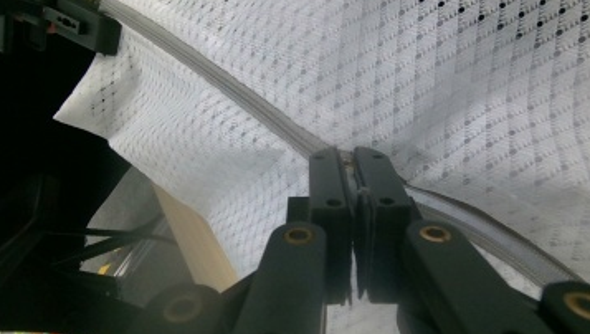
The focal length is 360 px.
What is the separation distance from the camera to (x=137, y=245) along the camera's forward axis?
163.4cm

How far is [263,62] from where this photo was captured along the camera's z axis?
0.151m

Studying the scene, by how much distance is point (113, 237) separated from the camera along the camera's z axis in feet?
5.101

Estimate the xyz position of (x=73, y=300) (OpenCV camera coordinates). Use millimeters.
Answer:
(-273, 164, 460)

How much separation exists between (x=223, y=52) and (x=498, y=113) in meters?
0.116

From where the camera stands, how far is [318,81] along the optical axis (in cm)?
13.8

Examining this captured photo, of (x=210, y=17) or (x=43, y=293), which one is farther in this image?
(x=43, y=293)

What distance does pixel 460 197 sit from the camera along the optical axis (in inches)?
4.39

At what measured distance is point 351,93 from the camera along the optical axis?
0.128 metres

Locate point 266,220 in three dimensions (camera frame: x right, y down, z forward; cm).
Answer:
(-1.2, 2.3, 15.3)

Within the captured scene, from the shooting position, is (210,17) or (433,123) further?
(210,17)

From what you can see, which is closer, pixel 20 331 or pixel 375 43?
pixel 375 43

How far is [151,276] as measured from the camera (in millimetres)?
1495

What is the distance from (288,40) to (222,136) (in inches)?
2.08

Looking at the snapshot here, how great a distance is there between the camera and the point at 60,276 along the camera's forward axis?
446mm

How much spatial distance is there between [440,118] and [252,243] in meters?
0.095

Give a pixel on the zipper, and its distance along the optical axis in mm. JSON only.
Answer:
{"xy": [296, 133], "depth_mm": 140}

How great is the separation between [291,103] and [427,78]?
0.052 metres
